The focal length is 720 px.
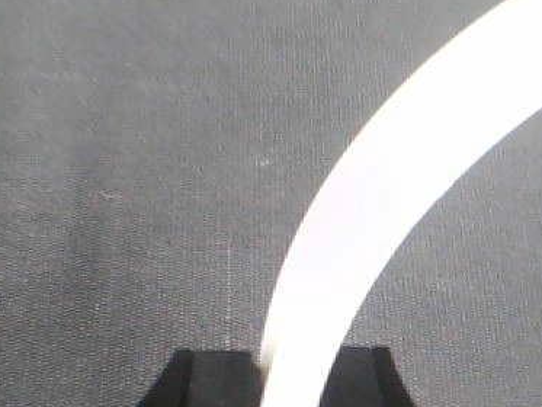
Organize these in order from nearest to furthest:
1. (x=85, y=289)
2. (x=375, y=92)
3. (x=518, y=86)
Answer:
1. (x=518, y=86)
2. (x=85, y=289)
3. (x=375, y=92)

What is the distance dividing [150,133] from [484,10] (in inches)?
7.57

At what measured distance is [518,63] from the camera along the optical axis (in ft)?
0.261

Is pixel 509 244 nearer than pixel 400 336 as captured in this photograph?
No

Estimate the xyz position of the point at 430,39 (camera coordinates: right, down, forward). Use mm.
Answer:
(83, -86, 374)

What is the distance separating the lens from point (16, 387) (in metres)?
0.277

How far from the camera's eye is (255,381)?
0.097 meters

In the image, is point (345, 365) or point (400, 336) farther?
point (400, 336)

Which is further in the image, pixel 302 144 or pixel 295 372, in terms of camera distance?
pixel 302 144

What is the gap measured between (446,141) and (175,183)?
246 mm

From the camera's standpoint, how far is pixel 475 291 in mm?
317

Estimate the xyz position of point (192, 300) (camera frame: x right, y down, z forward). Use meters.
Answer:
(-0.033, 0.040, 0.299)

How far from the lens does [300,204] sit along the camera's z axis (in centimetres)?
32.4

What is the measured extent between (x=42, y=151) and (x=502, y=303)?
213 millimetres

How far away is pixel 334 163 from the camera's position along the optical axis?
336 millimetres

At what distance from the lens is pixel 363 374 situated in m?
0.098

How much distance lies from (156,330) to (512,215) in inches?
6.74

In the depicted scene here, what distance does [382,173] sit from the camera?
0.085 meters

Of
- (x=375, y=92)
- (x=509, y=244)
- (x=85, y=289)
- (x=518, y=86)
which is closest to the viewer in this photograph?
(x=518, y=86)

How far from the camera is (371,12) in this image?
376mm

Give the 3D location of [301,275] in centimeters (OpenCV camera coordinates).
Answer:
(0.4, 0.9, 9.0)

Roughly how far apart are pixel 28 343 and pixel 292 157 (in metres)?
0.140

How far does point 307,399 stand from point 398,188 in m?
0.029
